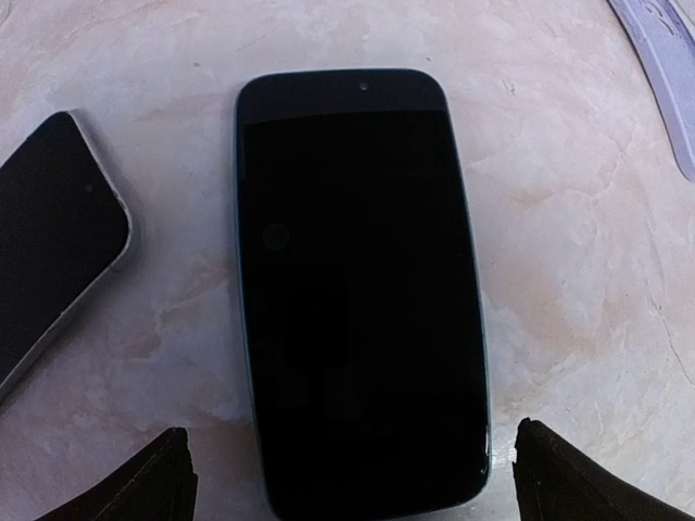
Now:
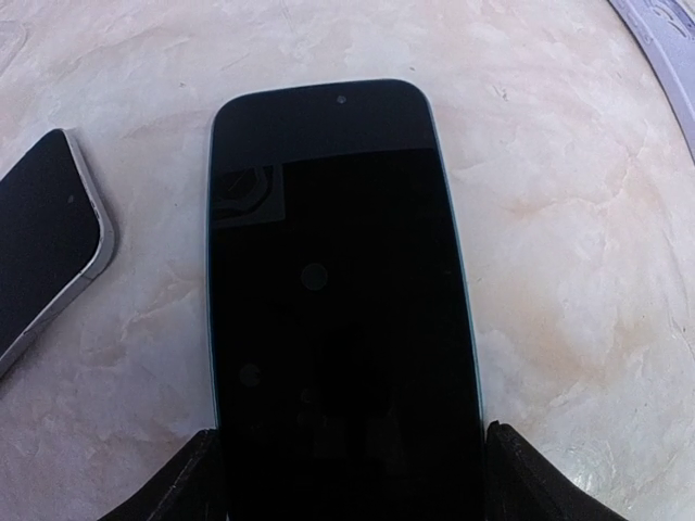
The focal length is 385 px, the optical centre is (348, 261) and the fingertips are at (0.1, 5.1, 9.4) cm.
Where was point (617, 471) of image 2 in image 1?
[604, 428]
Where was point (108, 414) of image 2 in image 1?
[145, 404]
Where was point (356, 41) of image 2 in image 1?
[373, 27]
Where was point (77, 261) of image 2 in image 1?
[104, 253]
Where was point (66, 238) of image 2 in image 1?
[89, 230]
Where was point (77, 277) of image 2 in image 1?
[105, 271]
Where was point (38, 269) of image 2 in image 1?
[58, 264]
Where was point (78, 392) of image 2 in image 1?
[111, 386]
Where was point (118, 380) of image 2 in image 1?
[155, 370]
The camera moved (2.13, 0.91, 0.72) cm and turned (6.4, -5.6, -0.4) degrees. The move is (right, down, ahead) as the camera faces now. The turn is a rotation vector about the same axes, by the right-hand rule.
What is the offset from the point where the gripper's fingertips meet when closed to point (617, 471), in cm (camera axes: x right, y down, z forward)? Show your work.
In image 1: (604, 428)
Lens distortion: large, but it has little effect on this depth
Without the rotation = (604, 428) rotated by (-6.4, 5.6, 0.4) degrees = (679, 500)
Parallax in x = 679 - 617 = 62 px
Pixels from centre = 679 - 348 = 331 px
Depth = (focal length * move right - pixels from centre * move ahead) / parallax = (385 * 2.13 - 331 * 0.72) / 62 = (820.05 - 238.32) / 62 = 581.73 / 62 = 9.4 cm
Right of the camera: about 9.1 cm
Down from the camera: about 7.1 cm
From the fingertips = (right, down, depth) - fingertips = (9.1, 7.1, 9.4) - (0.1, 5.1, 9.4) = (9.0, 2.0, 0.0) cm
Is that point where the fingertips would close? no
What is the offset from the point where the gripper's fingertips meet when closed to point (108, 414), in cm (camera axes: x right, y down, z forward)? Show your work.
In image 1: (145, 404)
Lens distortion: too large to triangulate
Estimated depth: about 9.9 cm
Right of the camera: about -7.6 cm
Down from the camera: about 4.9 cm
From the fingertips = (right, down, depth) - fingertips = (-7.6, 4.9, 9.9) - (0.1, 5.1, 9.4) = (-7.7, -0.2, 0.5) cm
Is that point where the fingertips would close? no
